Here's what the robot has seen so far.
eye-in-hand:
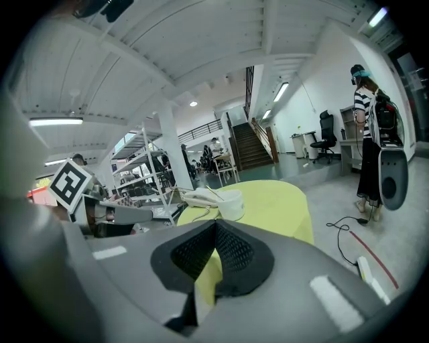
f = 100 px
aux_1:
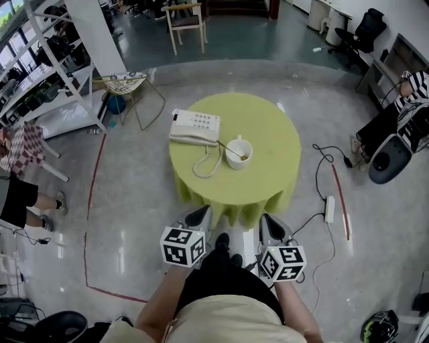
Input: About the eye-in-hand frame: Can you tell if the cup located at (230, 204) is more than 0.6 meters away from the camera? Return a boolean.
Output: false
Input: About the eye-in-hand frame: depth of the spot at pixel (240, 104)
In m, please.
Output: 6.21 meters
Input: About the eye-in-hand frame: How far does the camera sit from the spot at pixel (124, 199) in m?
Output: 1.44 meters
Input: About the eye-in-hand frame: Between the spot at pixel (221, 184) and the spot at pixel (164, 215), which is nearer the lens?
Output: the spot at pixel (164, 215)
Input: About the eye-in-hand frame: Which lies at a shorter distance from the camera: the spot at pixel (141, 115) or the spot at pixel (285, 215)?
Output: the spot at pixel (285, 215)
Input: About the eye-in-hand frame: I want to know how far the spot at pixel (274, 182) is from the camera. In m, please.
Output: 0.52 meters
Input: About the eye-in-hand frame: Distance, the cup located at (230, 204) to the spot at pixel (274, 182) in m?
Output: 0.35 meters
